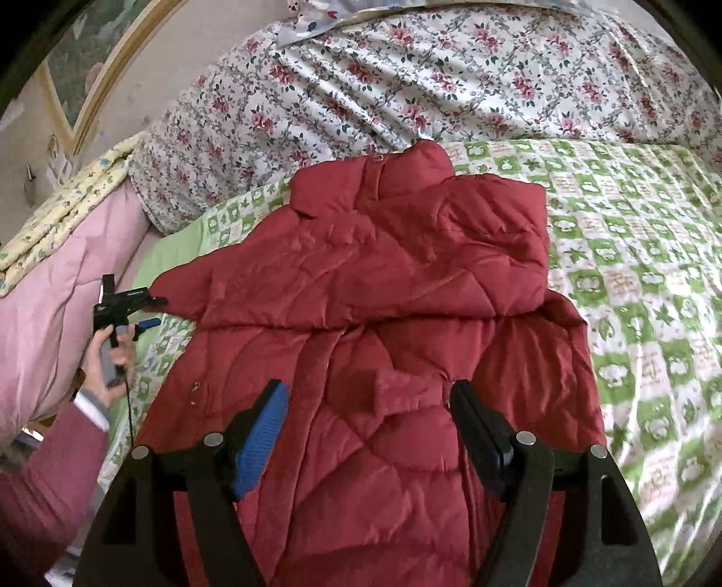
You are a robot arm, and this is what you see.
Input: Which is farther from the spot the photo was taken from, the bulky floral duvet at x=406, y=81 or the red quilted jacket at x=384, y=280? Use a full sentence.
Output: Between the bulky floral duvet at x=406, y=81 and the red quilted jacket at x=384, y=280, the more distant from the lens is the bulky floral duvet.
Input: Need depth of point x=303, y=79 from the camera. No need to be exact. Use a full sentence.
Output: Looking through the camera, point x=303, y=79 is about 354mm away.
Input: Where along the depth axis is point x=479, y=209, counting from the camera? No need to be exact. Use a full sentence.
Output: Point x=479, y=209 sits 247mm from the camera.
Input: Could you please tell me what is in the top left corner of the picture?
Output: It is part of a picture in a gold-coloured frame on the wall.
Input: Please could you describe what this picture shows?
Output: A red quilted jacket lies partly folded on a green and white patterned sheet, with black gripper jaws in the foreground and a person's hand holding a similar device at the left.
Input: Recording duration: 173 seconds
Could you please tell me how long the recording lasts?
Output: 173 seconds
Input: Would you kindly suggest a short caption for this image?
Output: Folding a jacket on a bed
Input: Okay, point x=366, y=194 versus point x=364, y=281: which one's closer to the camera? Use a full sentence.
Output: Of point x=366, y=194 and point x=364, y=281, the one in front from the camera's view is point x=364, y=281.
